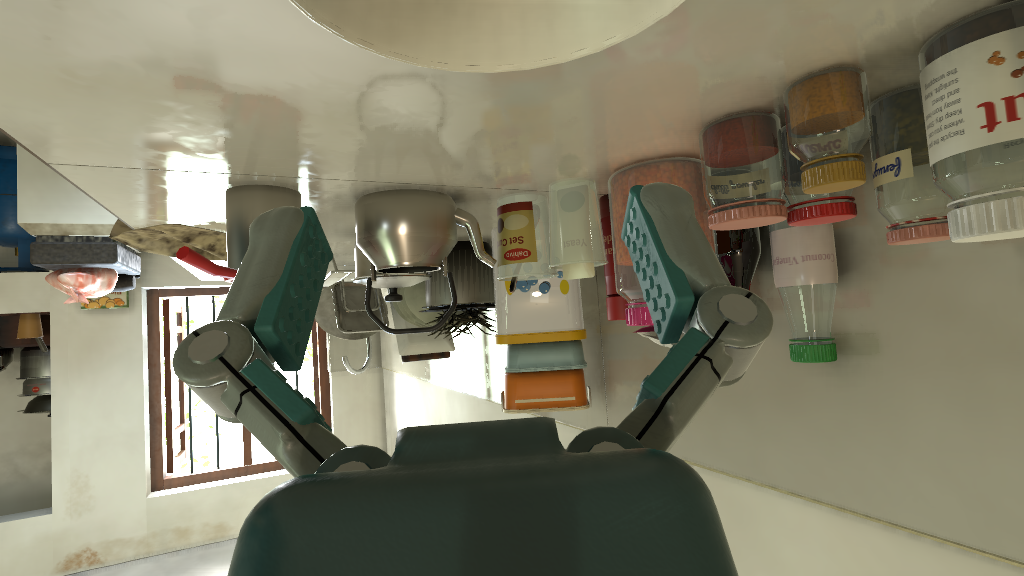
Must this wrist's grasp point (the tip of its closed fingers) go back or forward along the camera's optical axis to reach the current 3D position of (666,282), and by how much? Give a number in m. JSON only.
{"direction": "back", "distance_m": 0.022}

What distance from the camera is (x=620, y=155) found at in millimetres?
514

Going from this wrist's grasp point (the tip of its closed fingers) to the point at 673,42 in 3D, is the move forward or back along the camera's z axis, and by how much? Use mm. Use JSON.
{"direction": "forward", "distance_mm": 183}

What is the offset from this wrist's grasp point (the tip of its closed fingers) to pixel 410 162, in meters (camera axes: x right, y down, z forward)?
(-0.091, -0.106, 0.374)

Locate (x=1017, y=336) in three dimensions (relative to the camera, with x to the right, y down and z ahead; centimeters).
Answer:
(41.3, 4.0, 41.1)

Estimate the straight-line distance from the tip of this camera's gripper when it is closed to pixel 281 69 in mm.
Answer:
253

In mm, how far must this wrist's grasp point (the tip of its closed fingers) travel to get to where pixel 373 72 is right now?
241

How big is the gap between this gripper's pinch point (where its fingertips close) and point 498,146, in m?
0.363

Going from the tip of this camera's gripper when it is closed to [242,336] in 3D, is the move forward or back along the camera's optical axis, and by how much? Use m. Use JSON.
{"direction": "back", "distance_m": 0.031}

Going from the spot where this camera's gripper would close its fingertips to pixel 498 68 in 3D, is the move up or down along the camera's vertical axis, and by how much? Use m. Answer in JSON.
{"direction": "up", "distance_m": 0.074}

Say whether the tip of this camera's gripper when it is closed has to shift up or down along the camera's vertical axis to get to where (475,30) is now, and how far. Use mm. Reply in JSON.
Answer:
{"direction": "up", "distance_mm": 88}

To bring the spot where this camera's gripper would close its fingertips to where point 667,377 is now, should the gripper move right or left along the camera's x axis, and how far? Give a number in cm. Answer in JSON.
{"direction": "right", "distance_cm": 3.4}

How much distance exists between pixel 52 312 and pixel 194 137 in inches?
103.38

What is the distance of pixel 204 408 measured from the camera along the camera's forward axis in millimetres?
5369

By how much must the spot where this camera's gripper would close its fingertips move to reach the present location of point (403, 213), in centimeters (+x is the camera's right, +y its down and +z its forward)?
(-11.7, -7.0, 46.3)

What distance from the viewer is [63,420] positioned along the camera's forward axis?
225.8 cm

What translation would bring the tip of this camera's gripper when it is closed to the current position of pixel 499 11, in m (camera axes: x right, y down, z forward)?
(0.004, -0.095, 0.084)

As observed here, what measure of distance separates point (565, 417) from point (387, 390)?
1921mm

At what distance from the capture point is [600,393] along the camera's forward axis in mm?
943

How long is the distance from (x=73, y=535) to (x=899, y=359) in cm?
308.8
